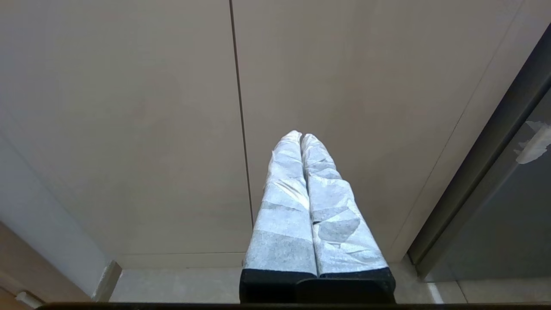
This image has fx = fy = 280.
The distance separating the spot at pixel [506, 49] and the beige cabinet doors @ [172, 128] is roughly 27.5 inches.
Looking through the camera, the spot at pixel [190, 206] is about 31.3 inches away.
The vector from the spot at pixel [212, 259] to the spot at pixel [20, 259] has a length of 20.8 inches.
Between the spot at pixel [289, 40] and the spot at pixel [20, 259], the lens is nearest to the spot at pixel [289, 40].
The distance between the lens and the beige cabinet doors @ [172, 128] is 24.0 inches.
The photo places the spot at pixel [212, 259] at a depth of 39.6 inches.
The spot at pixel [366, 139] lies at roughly 26.3 inches from the camera.
